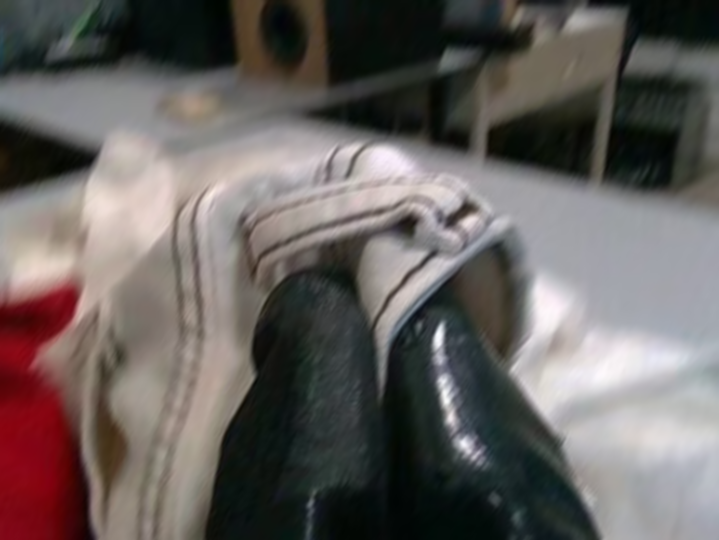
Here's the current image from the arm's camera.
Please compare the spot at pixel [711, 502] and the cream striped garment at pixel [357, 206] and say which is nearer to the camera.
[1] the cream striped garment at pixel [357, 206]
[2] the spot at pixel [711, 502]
[1]

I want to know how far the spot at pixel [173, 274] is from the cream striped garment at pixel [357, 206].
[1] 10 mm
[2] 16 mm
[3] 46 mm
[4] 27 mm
[3]

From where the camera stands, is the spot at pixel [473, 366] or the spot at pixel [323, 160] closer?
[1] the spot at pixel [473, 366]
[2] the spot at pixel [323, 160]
[1]

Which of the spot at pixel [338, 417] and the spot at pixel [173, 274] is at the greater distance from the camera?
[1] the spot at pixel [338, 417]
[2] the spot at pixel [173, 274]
[2]

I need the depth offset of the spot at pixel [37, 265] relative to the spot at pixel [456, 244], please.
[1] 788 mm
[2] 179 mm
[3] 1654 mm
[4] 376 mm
[4]

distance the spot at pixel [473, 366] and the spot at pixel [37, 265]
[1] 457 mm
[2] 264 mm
[1]

